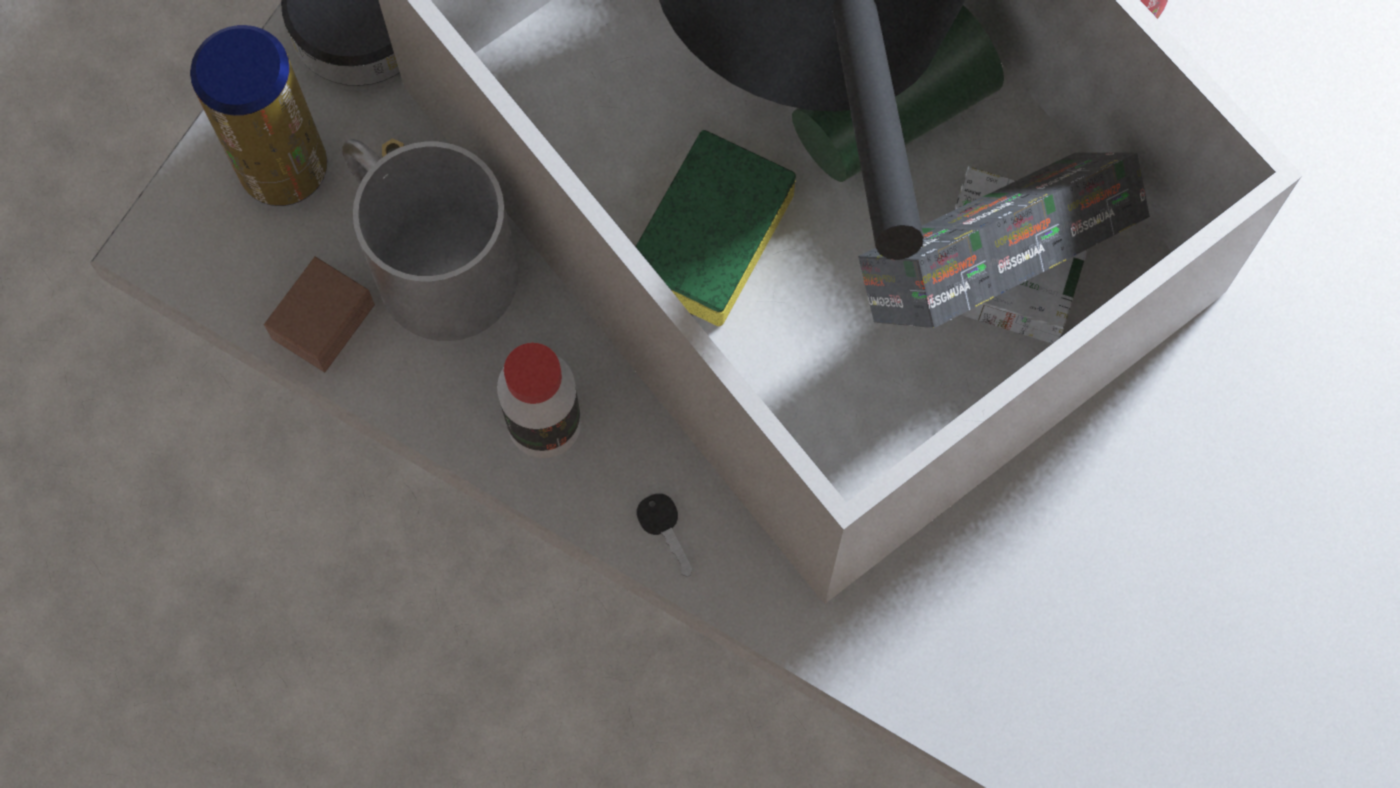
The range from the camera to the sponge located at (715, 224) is 4.1 feet.
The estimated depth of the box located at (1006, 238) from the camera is 3.8 feet.
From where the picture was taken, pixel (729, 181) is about 4.1 feet away.
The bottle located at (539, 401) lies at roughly 3.8 feet from the camera.
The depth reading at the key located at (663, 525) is 4.0 feet.
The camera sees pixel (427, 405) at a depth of 4.1 feet.
